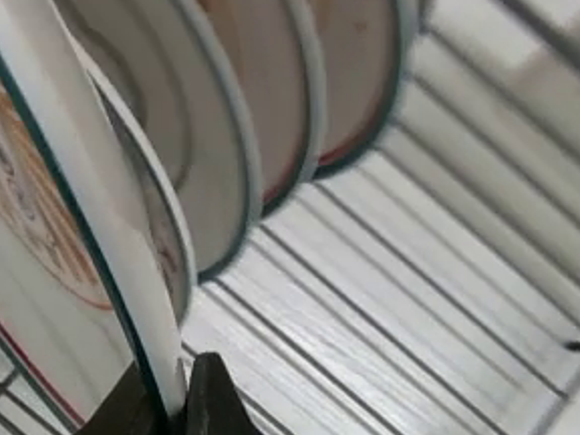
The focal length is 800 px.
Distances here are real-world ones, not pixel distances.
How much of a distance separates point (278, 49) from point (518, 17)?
0.099m

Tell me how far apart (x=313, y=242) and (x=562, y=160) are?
11.1 centimetres

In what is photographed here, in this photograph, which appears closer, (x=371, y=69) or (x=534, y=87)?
(x=371, y=69)

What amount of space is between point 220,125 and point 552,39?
0.417 ft

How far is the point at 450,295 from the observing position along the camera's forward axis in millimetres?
380

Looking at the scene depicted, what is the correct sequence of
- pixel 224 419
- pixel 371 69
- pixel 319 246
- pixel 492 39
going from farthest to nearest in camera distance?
pixel 492 39
pixel 319 246
pixel 371 69
pixel 224 419

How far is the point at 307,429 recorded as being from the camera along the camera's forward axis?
1.167 ft

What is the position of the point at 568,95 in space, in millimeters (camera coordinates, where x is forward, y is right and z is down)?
(302, 100, -44)

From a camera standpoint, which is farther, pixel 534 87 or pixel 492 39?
pixel 492 39

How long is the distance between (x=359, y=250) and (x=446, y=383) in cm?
7.4

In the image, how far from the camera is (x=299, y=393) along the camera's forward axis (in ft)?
1.172

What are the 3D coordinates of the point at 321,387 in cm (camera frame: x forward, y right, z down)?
(36.0, 1.4, 7.7)

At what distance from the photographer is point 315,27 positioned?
0.801 feet

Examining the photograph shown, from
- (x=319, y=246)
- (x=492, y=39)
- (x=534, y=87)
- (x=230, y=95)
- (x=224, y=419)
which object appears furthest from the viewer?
(x=492, y=39)

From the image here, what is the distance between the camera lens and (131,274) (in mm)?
115

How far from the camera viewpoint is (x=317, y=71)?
0.767 ft

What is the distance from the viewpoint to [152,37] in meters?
0.226

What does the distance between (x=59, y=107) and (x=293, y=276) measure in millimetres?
265

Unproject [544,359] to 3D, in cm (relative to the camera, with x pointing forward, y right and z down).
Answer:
(38.6, 12.0, 6.8)

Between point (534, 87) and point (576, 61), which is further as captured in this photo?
point (534, 87)

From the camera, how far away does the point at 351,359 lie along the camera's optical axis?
36.5 centimetres

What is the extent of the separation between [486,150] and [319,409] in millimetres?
147

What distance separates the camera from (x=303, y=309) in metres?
0.363
